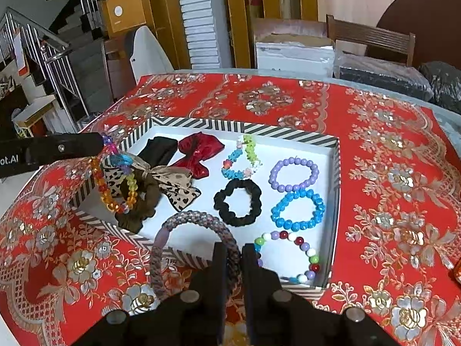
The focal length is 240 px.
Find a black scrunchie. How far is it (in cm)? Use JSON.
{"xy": [226, 214], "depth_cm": 27.5}
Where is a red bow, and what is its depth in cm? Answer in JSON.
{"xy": [198, 146], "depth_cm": 35.4}
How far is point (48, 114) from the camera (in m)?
2.159
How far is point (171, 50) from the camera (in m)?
1.134
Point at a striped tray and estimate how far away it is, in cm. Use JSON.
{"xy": [278, 143], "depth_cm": 35.6}
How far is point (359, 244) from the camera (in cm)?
23.3
